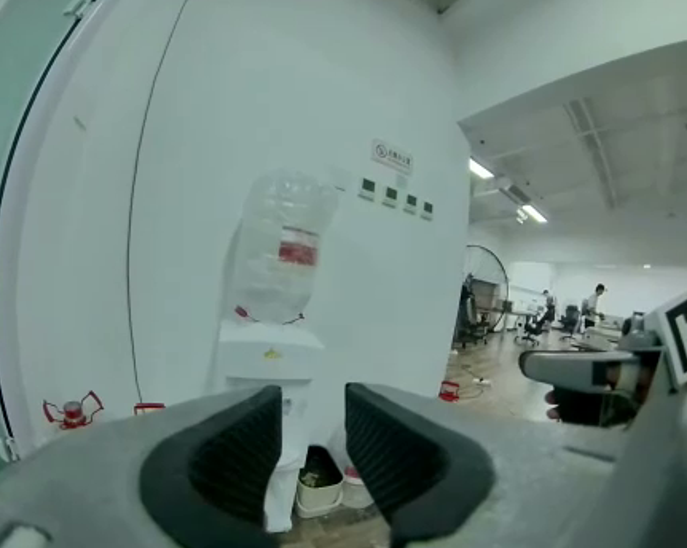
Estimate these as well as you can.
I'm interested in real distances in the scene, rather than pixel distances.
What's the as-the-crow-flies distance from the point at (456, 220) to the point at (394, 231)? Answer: The point at (394, 231) lies at a distance from the point at (456, 220) of about 54.7cm.
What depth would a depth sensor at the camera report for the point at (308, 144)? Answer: In camera coordinates, the point at (308, 144) has a depth of 94.6cm.
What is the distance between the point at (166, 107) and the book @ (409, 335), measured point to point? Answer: No book in view, so I can't say.
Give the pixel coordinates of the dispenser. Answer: (273, 362)
